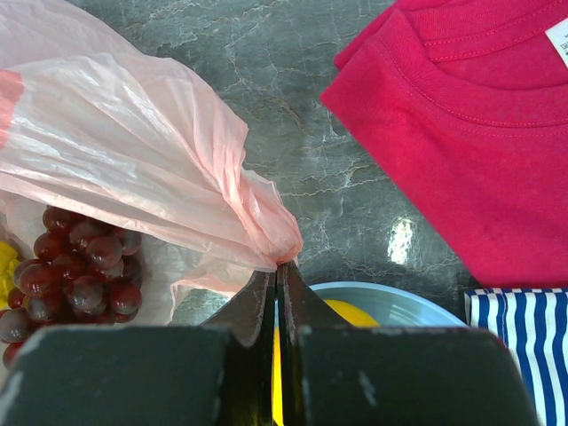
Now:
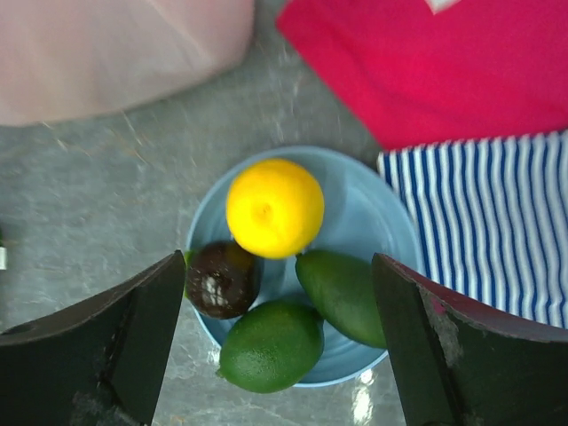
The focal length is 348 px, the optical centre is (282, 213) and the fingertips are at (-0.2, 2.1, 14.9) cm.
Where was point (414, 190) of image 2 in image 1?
[522, 345]
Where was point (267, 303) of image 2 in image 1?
out of view
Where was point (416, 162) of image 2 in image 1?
[528, 311]
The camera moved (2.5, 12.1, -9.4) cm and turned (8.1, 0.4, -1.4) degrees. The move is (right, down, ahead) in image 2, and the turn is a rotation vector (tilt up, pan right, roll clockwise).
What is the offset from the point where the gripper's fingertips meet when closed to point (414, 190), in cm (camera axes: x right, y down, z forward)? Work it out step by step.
Same point in image 1: (522, 345)
Lens distortion: small
Corrected for the turn = (522, 345) rotated by (-8.1, -0.4, 1.4) degrees = (531, 410)
Parallax in y = 410 − 190 = 220 px
Pixels from centre = 410 − 213 = 197 px
Depth = (focal length × move down − pixels from centre × move ahead) / parallax = (348 × 12.1 − 197 × (-9.4)) / 220 = (4210.8 − (-1851.8)) / 220 = 6062.6 / 220 = 27.6 cm
Right of the camera = (x − centre x) × depth / focal length = (414 − 282) × 27.6 / 348 = 10.5 cm
Down from the camera = (y − centre y) × depth / focal length = (190 − 213) × 27.6 / 348 = -1.8 cm
Offset = (right, down, depth) − fingertips = (10.5, -1.8, 27.6) − (-0.2, 2.1, 14.9) = (10.7, -3.9, 12.7) cm
Between the fingers? no
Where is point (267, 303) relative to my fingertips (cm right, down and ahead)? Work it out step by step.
Same point in image 1: out of view, so can't triangulate
Estimated depth ≈ 28.3 cm
Right of the camera = (x − centre x) × depth / focal length = (267 − 282) × 28.3 / 348 = -1.2 cm
Down from the camera = (y − centre y) × depth / focal length = (303 − 213) × 28.3 / 348 = 7.3 cm
Offset = (right, down, depth) − fingertips = (-1.2, 7.3, 28.3) − (-0.2, 2.1, 14.9) = (-1.0, 5.2, 13.4) cm
Between the fingers? no
